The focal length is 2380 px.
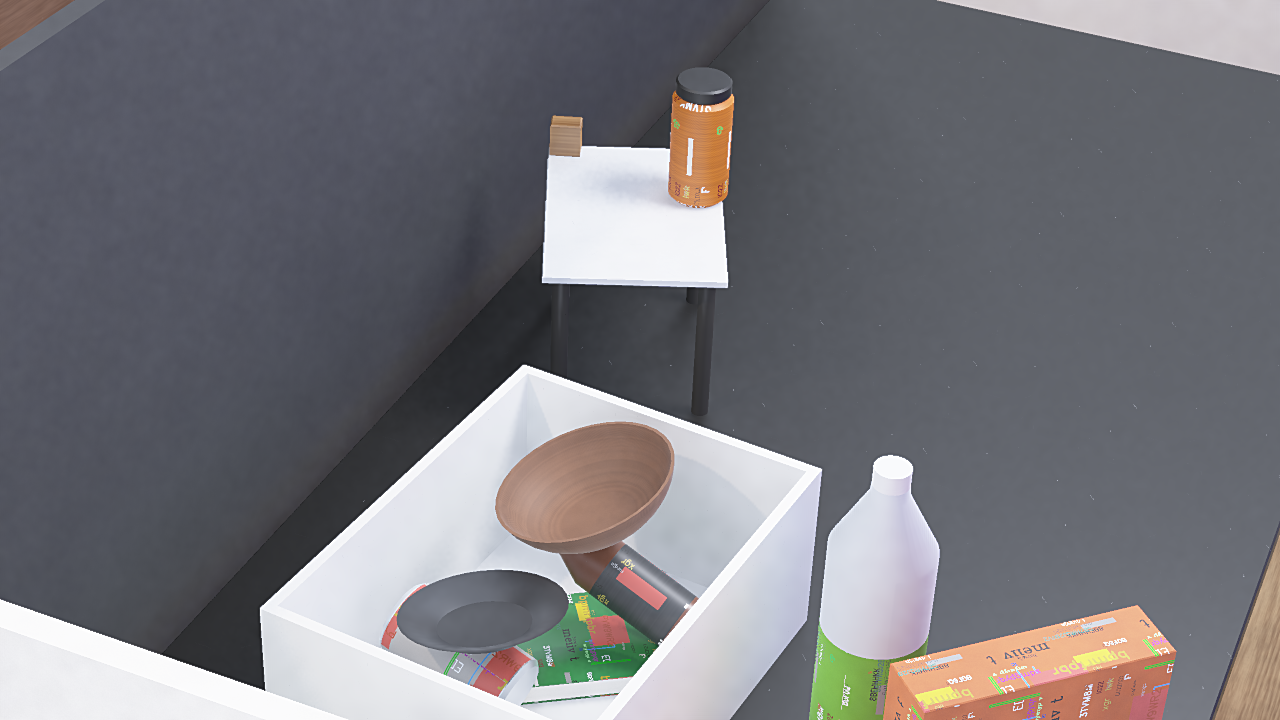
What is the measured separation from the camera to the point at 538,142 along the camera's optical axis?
268.1 centimetres

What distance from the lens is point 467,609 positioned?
6.435 feet

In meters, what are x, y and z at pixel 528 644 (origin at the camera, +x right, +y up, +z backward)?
(-0.097, -0.247, -2.074)

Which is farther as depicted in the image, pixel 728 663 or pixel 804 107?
pixel 804 107

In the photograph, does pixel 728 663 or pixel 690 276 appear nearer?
pixel 728 663

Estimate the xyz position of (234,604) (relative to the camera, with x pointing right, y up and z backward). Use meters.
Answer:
(-0.364, -0.219, -2.138)

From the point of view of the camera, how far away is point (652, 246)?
92.23 inches

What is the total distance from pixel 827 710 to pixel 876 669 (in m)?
0.070

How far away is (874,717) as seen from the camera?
1910mm

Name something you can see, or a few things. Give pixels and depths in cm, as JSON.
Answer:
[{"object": "jar", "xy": [700, 137], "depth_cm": 235.4}, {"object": "bowl", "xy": [587, 487], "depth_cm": 208.3}]

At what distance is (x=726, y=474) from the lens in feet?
6.884

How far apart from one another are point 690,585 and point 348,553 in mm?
365

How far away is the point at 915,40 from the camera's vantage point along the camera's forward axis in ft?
10.240

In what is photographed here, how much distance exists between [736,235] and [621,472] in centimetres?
67.6

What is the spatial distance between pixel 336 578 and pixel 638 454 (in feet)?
0.954

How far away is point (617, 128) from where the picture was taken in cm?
290.4

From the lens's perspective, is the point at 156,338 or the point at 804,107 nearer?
the point at 156,338

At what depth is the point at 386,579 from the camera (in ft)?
6.671
